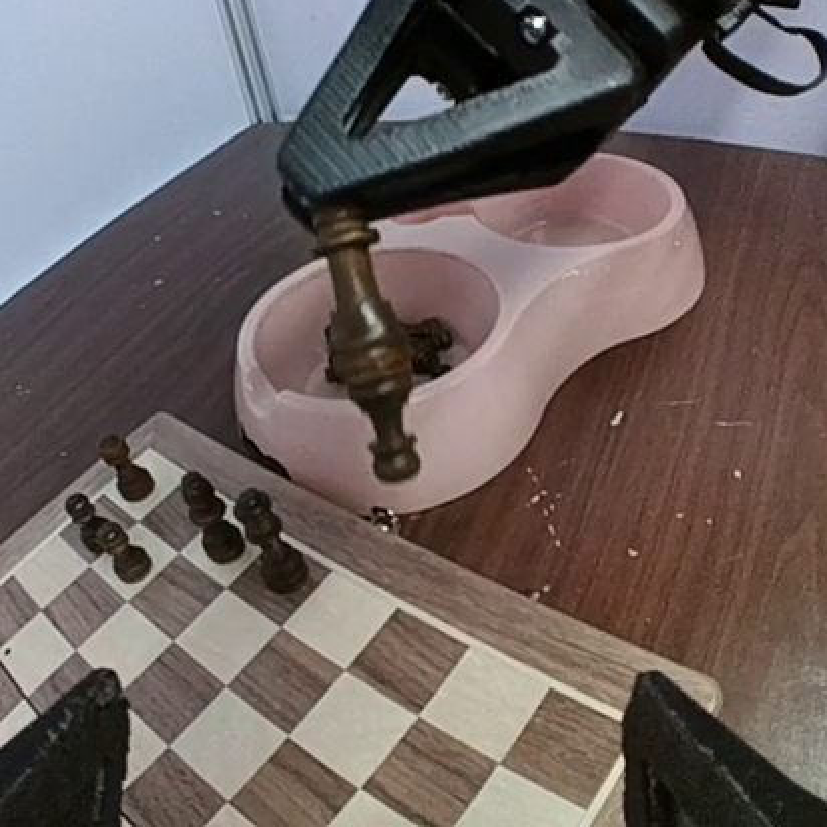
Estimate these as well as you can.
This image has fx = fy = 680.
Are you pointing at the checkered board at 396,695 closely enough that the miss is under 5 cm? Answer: Nope.
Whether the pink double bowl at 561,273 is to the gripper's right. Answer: Yep.
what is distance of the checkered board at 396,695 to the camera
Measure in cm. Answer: 20.1 cm.
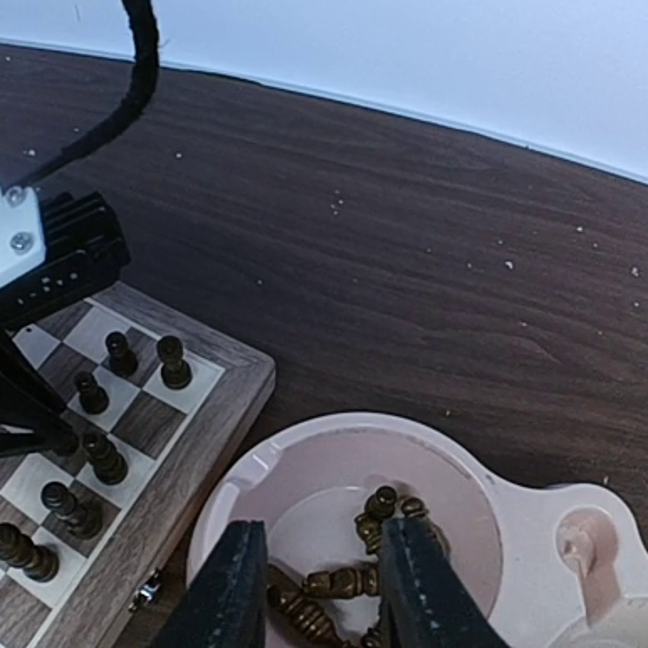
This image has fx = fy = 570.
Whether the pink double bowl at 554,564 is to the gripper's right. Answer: Yep.
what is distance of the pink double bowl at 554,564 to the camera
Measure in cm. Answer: 20.7 cm.
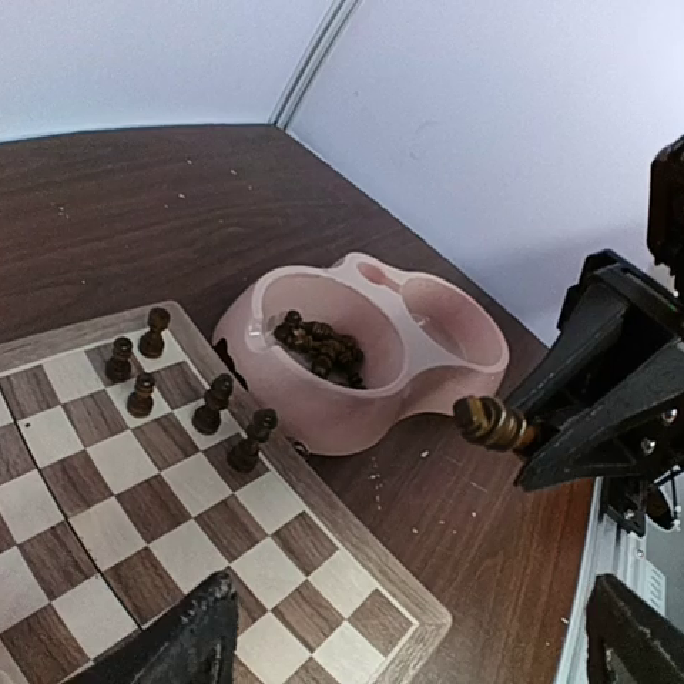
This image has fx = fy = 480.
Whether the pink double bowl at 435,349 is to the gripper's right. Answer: Yep.
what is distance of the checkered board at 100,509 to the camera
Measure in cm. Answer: 19.2 cm.
